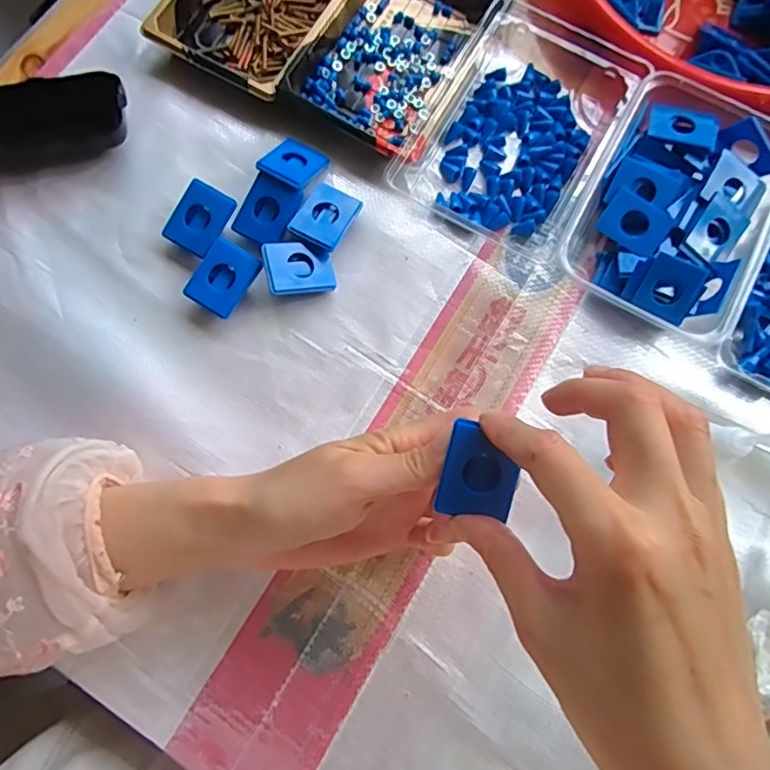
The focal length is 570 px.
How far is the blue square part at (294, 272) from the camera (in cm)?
36.8
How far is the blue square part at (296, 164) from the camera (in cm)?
38.3
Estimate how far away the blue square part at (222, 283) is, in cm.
37.1
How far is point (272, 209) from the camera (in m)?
0.38
